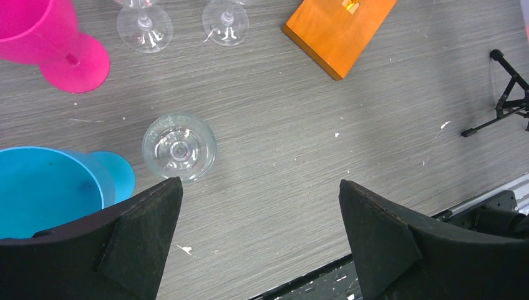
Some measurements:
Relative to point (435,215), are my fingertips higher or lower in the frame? Higher.
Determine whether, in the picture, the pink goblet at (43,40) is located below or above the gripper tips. Above.
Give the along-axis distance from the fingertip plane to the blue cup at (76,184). 68 millimetres.
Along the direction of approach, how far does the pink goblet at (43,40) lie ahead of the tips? 103 millimetres.
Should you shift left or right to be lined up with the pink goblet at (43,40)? Left.
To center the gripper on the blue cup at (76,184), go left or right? Left.
